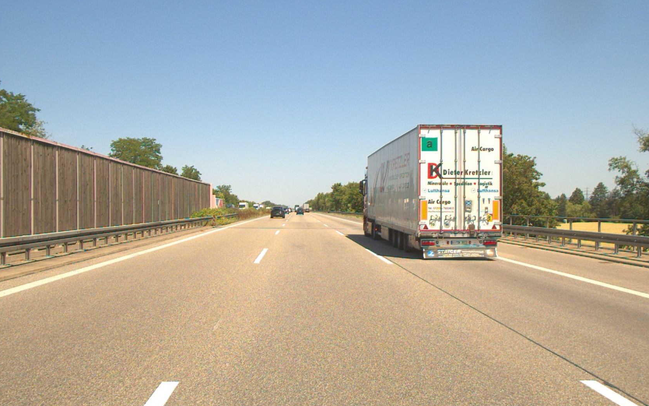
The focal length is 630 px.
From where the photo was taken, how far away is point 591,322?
865 centimetres

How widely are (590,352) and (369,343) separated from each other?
2.40m

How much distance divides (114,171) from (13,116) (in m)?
41.8

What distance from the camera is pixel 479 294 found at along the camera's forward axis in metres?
11.4

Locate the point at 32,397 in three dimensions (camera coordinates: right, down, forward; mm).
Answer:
(-2384, 1513, 5112)

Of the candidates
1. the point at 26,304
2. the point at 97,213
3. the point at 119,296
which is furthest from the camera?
the point at 97,213

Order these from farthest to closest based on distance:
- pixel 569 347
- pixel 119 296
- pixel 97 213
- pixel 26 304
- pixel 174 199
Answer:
pixel 174 199, pixel 97 213, pixel 119 296, pixel 26 304, pixel 569 347

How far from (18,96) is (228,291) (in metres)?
65.9

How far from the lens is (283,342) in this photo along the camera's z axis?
721cm

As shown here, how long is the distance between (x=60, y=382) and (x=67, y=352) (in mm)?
1115

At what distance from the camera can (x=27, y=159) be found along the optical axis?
1853 cm

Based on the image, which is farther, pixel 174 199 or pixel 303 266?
pixel 174 199

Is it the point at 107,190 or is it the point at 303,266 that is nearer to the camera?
the point at 303,266

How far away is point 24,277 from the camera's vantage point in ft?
43.7

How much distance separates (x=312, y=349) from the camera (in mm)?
6871

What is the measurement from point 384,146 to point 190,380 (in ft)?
70.5

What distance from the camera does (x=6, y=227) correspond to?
56.5 feet

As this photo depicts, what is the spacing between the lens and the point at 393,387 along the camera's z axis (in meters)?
5.45

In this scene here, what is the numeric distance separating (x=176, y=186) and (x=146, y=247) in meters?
19.1

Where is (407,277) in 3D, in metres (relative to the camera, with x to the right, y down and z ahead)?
(1.85, 1.58, 14.00)

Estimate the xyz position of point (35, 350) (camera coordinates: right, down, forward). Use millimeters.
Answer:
(-3084, 1505, 6693)

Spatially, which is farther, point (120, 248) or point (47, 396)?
point (120, 248)

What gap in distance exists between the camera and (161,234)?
31603mm
